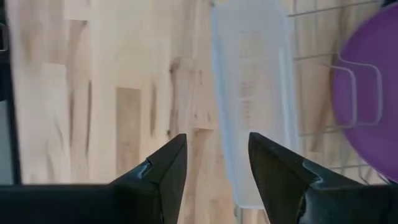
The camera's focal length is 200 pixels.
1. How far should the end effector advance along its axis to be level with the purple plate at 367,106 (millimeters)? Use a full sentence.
In the pointing direction, the distance still to close between the jaws and the purple plate at 367,106 is 158 millimeters.
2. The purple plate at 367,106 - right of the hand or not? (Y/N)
Y.
